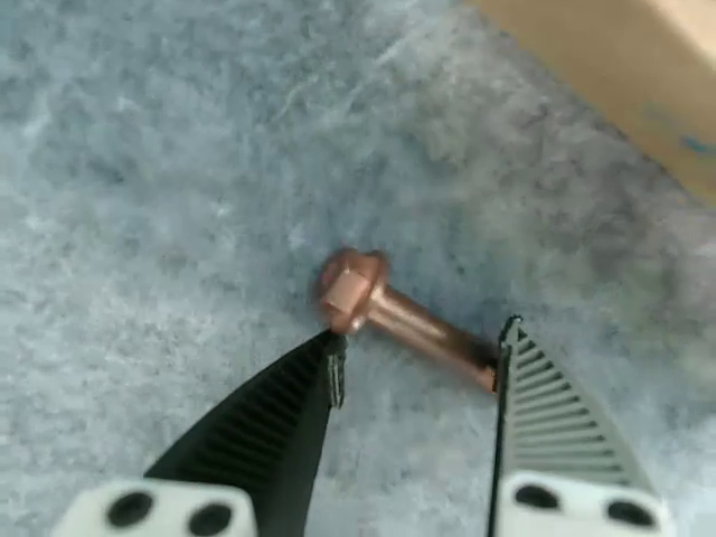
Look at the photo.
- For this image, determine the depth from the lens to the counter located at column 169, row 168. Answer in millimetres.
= 120
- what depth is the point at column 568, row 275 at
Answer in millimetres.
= 135
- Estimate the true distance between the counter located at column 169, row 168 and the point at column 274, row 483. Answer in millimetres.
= 76
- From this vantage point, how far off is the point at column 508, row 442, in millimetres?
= 90
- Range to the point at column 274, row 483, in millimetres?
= 84
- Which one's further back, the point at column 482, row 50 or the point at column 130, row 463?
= point at column 130, row 463
